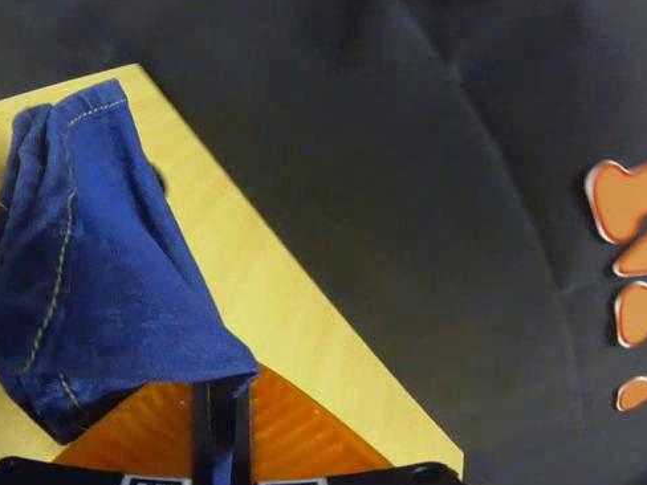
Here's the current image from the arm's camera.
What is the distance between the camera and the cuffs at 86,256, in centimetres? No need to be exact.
12 cm.
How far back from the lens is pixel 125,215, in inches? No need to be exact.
It's about 5 in away.
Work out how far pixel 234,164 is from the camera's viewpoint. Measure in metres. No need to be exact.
The depth is 0.57 m.
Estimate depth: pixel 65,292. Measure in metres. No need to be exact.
Estimated at 0.11 m.
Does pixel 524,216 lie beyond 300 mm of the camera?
yes
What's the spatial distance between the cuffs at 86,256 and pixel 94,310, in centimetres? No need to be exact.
Around 2 cm, point to point.
